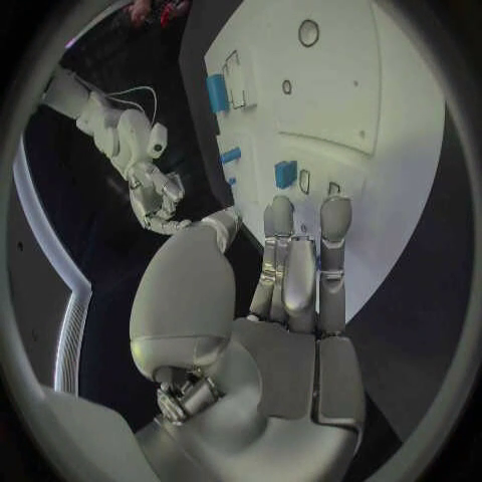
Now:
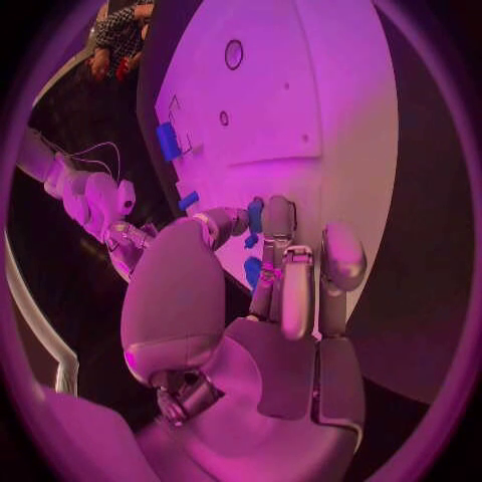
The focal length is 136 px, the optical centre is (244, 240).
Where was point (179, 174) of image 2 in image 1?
[222, 127]
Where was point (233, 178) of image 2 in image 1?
[284, 145]
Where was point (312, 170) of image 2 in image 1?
[362, 163]
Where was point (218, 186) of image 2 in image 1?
[266, 148]
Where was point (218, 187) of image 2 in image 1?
[265, 149]
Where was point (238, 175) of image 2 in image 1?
[290, 143]
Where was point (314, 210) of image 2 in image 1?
[355, 198]
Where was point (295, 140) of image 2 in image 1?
[353, 132]
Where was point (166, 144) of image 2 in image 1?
[216, 95]
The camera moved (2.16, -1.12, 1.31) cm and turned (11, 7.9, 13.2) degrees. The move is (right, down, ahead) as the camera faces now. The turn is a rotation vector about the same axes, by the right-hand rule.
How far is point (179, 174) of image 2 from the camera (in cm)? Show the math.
Same point in image 1: (222, 127)
Lens distortion: too large to triangulate
Estimated depth ≈ 29.4 cm
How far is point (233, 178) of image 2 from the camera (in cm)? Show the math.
Same point in image 1: (284, 145)
Lens distortion: too large to triangulate
Estimated depth ≈ 15.8 cm
